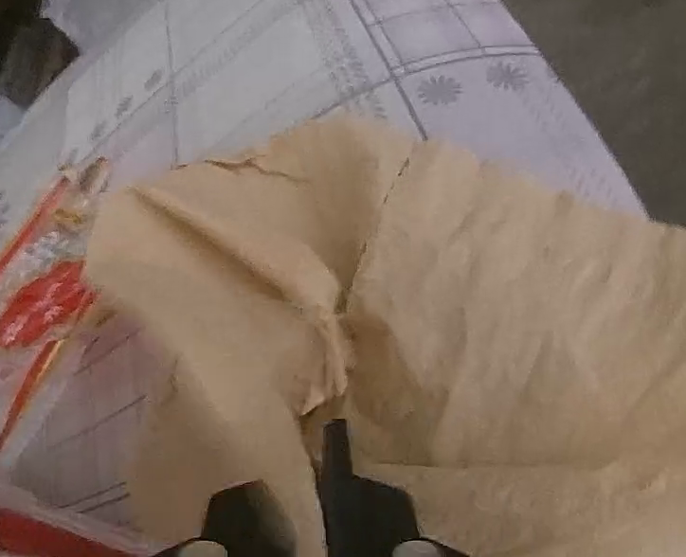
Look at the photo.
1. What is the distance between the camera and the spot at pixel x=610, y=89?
approximately 66.7 centimetres
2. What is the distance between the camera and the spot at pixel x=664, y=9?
approximately 66.0 centimetres
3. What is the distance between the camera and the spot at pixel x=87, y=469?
approximately 22.6 centimetres
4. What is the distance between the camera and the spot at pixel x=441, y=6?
approximately 22.7 centimetres
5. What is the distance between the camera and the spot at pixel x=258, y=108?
approximately 24.4 centimetres
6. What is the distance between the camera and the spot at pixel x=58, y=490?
approximately 23.2 centimetres
